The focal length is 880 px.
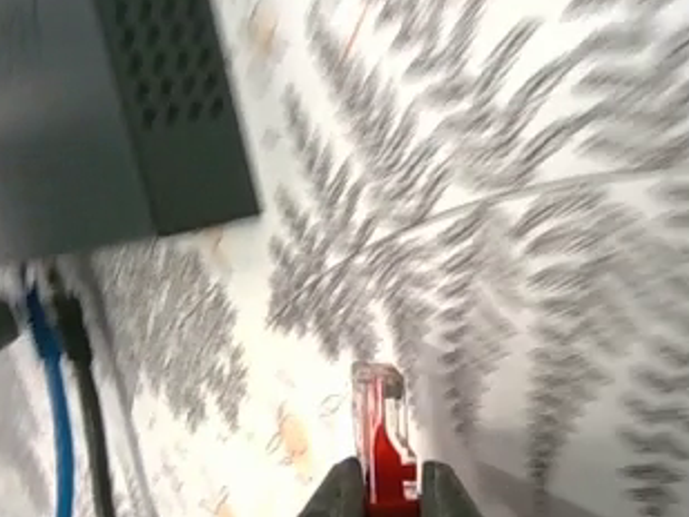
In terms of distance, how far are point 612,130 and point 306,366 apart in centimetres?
9.7

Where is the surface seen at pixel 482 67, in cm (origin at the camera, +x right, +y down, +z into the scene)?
(2.0, -2.7, 13.0)

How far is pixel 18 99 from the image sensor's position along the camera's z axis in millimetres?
223

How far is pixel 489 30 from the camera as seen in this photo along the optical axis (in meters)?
0.13

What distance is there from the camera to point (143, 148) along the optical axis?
0.582ft

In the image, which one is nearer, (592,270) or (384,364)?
(592,270)

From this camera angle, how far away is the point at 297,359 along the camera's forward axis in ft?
0.64

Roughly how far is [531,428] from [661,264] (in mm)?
39

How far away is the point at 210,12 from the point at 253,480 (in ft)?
0.38

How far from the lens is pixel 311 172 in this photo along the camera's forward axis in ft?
0.57

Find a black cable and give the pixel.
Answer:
(105, 462)

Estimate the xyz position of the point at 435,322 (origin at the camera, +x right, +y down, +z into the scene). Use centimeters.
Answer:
(1.6, 1.1, 15.1)

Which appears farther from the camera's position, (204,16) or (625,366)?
(204,16)

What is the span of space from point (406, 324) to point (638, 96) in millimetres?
64

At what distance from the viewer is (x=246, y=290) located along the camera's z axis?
8.10 inches

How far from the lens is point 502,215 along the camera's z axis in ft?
0.44

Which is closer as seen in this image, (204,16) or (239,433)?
(204,16)

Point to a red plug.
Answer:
(384, 411)

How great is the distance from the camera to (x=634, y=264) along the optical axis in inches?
4.52
